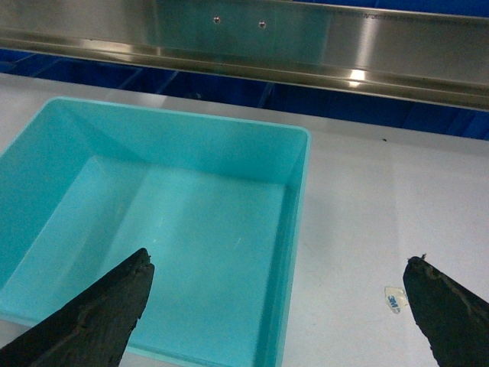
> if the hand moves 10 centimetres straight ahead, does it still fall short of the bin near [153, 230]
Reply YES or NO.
YES.
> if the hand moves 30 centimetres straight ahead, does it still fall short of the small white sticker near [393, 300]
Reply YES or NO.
NO.
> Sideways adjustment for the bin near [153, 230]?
Left: 12.9 centimetres.
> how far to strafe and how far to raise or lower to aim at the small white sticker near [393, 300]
Right: 13.7 centimetres and down: 19.0 centimetres.
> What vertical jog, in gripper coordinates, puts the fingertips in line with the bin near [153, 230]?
Down: 15.9 centimetres.
